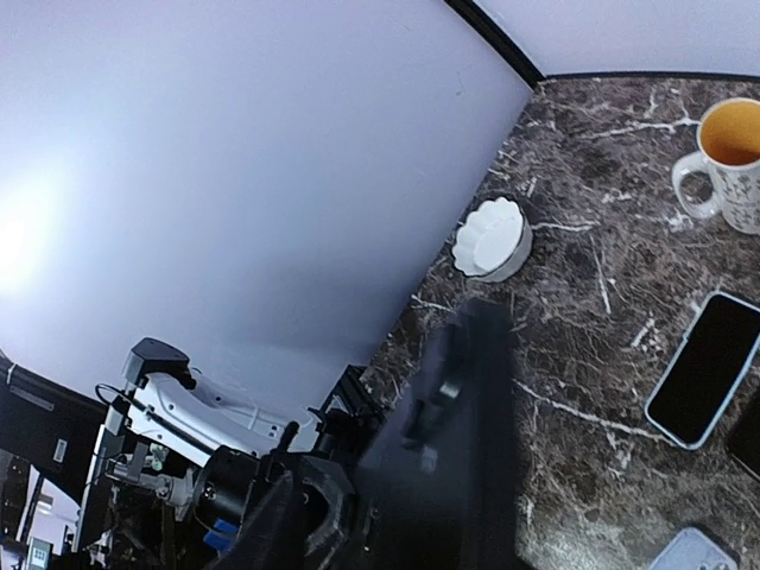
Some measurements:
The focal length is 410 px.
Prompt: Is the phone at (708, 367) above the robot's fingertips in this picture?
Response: yes

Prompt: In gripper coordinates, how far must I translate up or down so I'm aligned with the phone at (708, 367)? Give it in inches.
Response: down 4.3 in

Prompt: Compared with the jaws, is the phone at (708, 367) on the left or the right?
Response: right

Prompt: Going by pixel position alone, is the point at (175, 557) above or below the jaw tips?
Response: below

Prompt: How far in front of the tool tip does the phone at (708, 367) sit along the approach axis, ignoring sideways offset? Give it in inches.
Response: 6.7 in

